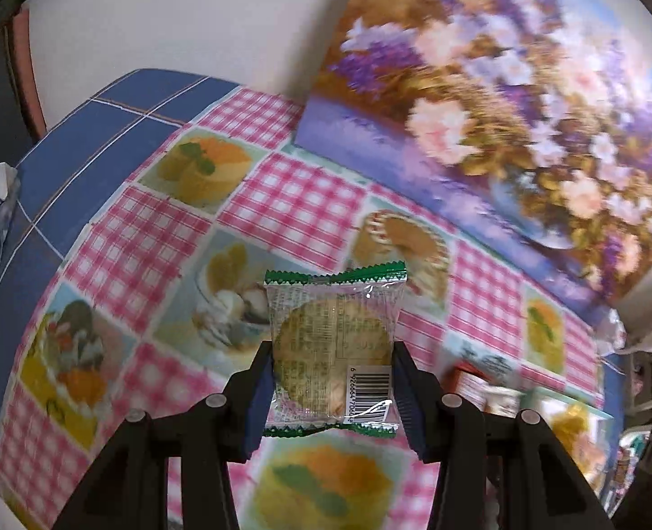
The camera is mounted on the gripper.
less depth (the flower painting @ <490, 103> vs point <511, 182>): The flower painting @ <490, 103>.
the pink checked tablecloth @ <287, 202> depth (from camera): 11 inches.
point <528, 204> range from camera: 11 inches.
